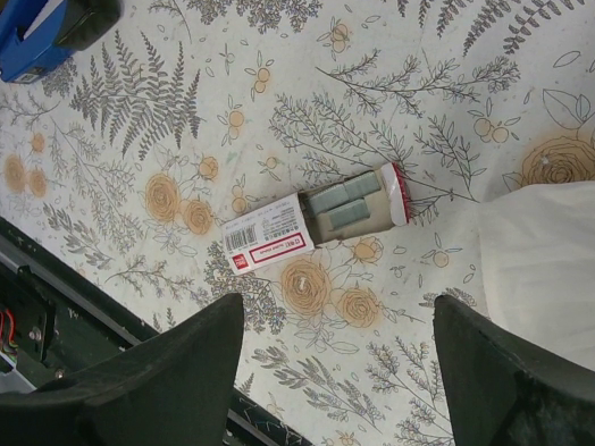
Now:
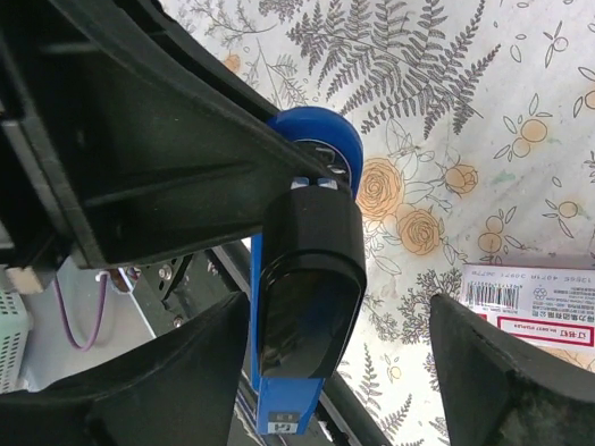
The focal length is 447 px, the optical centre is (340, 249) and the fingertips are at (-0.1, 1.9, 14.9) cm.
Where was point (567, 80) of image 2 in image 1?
[241, 79]
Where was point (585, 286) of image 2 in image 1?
[287, 207]
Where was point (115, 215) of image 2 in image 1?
out of view
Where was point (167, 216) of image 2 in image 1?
out of view
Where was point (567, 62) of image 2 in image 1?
[237, 68]
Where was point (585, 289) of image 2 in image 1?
[288, 209]
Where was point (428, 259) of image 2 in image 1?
[209, 234]
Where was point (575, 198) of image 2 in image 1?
[272, 153]
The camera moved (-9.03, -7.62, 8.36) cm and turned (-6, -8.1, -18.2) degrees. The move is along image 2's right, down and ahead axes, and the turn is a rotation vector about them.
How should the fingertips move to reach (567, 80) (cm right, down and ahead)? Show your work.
Match in image 1: (241, 79)
Lens distortion: small
With the camera's turn undone = (241, 79) rotated by (6, 8.1, 18.2) degrees = (369, 13)
Parallax in x = 369 - 567 = -198 px
Pixels from centre = 369 - 340 = 29 px
Depth = (focal length × move right - pixels from centre × move ahead) / parallax = (447 × (-9.03) - 29 × 8.36) / (-198) = (-4036.41 - 242.44) / (-198) = -4278.85 / (-198) = 21.6 cm
Right of the camera ≈ 11.1 cm
Down from the camera ≈ -8.3 cm
From the fingertips = (right, down, depth) - fingertips = (11.1, -8.3, 21.6) - (-0.1, 1.9, 14.9) = (11.2, -10.2, 6.7) cm
Would the fingertips close on that exact spot? no
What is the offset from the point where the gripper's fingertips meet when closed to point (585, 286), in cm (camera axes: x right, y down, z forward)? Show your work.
Match in image 1: (287, 207)
Lens distortion: small
With the camera's turn undone = (287, 207) rotated by (6, 8.1, 18.2) degrees = (372, 155)
Parallax in x = 372 - 585 = -213 px
Pixels from centre = 372 - 340 = 32 px
Depth = (focal length × move right - pixels from centre × move ahead) / parallax = (447 × (-9.03) - 32 × 8.36) / (-213) = (-4036.41 - 267.52) / (-213) = -4303.93 / (-213) = 20.2 cm
Right of the camera = (x - centre x) × depth / focal length = (585 - 340) × 20.2 / 447 = 11.1 cm
Down from the camera = (y - centre y) × depth / focal length = (286 - 249) × 20.2 / 447 = 1.7 cm
From the fingertips = (right, down, depth) - fingertips = (11.1, 1.7, 20.2) - (-0.1, 1.9, 14.9) = (11.2, -0.2, 5.3) cm
Would the fingertips close on that exact spot? no
